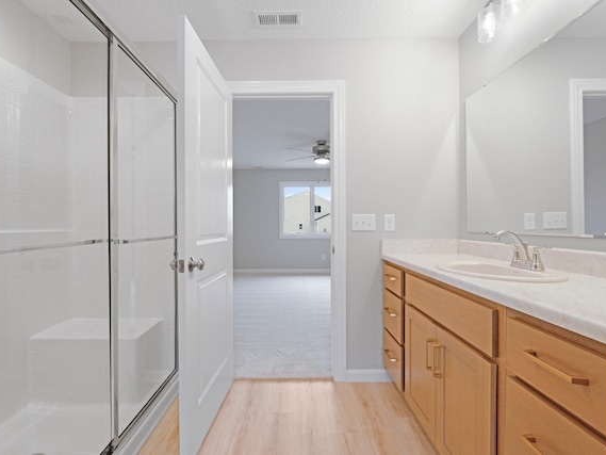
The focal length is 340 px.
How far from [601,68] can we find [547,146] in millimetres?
368

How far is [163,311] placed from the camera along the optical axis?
2.27 meters

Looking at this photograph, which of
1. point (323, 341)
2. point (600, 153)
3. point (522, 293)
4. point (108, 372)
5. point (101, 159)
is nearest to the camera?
point (522, 293)

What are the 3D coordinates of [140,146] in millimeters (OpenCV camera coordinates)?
(-1083, -537, 2227)

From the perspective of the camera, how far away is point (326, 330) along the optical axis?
11.2ft

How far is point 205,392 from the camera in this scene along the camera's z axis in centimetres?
165

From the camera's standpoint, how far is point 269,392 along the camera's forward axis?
215 centimetres

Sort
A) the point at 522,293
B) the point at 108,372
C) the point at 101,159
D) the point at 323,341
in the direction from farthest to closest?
the point at 323,341, the point at 101,159, the point at 108,372, the point at 522,293

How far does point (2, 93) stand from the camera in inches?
70.7

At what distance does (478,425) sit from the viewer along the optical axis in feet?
3.67

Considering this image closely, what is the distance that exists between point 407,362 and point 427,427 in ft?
1.15

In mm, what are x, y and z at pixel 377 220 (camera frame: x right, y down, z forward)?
(511, -51, 2357)

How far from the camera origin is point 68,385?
6.09ft

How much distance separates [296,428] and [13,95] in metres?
2.40

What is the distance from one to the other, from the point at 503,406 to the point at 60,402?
82.6 inches

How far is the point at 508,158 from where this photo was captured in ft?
6.28

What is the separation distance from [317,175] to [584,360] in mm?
7200

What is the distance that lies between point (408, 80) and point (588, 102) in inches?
45.6

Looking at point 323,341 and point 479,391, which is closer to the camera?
point 479,391

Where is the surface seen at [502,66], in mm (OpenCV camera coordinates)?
(1133, -917, 1969)

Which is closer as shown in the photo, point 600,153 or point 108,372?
point 600,153

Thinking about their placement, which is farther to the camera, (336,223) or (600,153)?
(336,223)

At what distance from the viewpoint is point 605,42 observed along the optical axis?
1332 millimetres
